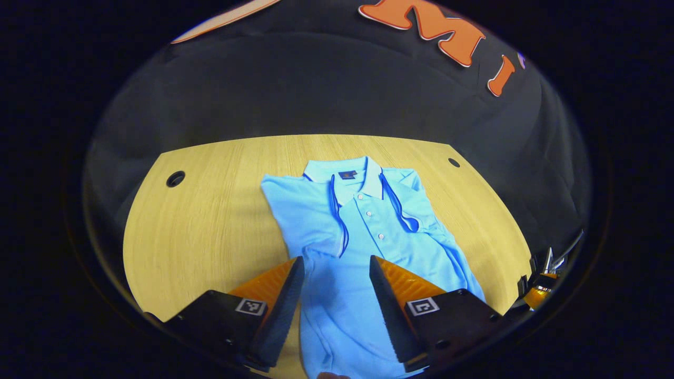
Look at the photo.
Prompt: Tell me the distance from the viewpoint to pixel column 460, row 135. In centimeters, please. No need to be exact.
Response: Pixel column 460, row 135 appears at a camera distance of 51 cm.

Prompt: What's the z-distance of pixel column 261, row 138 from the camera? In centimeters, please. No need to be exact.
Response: Pixel column 261, row 138 is at a depth of 39 cm.

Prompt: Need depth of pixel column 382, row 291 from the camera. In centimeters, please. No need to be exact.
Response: The distance between the camera and pixel column 382, row 291 comes out to 10 cm.

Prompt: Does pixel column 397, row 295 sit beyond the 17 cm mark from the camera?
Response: No.

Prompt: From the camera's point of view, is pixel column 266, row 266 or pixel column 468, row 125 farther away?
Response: Comparing pixel column 266, row 266 and pixel column 468, row 125, the more distant object is pixel column 468, row 125.

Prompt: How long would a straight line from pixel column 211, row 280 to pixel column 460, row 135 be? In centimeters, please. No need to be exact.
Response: Pixel column 211, row 280 and pixel column 460, row 135 are 88 cm apart.

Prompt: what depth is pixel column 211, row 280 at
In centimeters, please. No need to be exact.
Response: From the lens, pixel column 211, row 280 is about 16 cm away.

